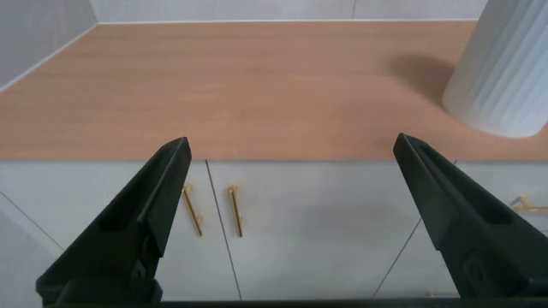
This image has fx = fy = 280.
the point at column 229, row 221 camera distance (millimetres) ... 534
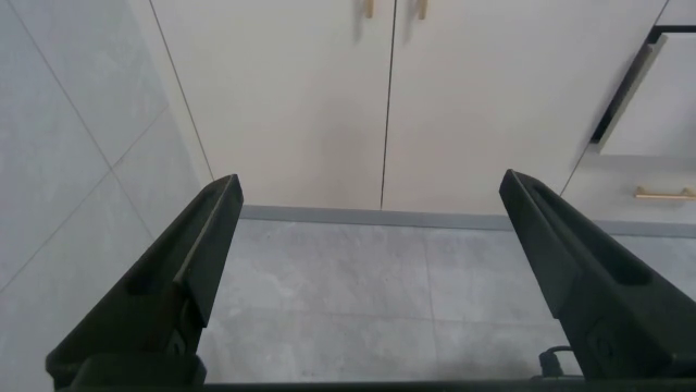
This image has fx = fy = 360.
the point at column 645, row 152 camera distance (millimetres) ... 717
